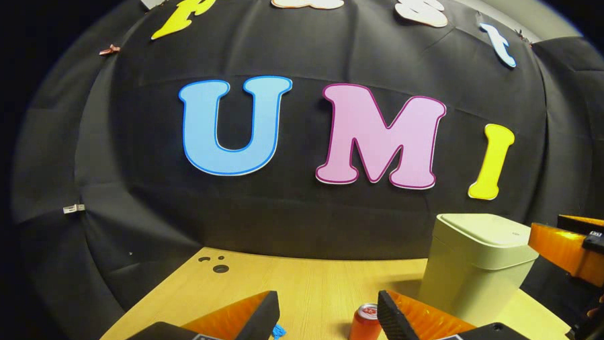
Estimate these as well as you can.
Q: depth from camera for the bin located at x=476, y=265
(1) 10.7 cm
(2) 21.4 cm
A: 2
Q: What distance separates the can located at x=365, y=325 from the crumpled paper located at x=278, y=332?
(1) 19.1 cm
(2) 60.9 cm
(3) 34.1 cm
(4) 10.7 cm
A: 1
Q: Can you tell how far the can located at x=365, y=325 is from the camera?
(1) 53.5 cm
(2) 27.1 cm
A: 2
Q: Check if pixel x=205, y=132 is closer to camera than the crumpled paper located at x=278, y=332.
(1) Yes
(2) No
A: 2
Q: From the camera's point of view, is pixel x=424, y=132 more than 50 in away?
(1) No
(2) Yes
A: 1
